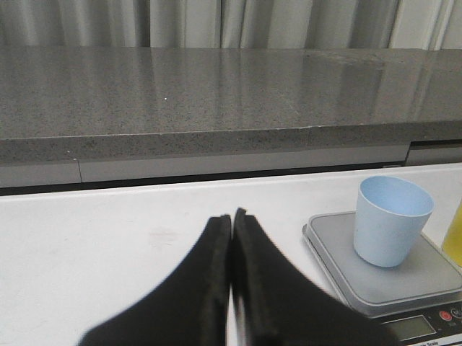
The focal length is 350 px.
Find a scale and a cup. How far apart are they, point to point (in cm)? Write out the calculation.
Scale: pixel (413, 297), depth ≈ 36.6 cm
Cup: pixel (397, 201), depth ≈ 40.3 cm
Offset in the image plane ≈ 9.4 cm
Depth offset = 40.3 - 36.6 = 3.7 cm
Distance = sqrt(offset in the image plane^2 + depth offset^2) = sqrt(9.4^2 + 3.7^2) = 10.1 cm
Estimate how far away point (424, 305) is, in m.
0.373
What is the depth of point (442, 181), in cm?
63.9
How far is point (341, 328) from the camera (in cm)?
6.0
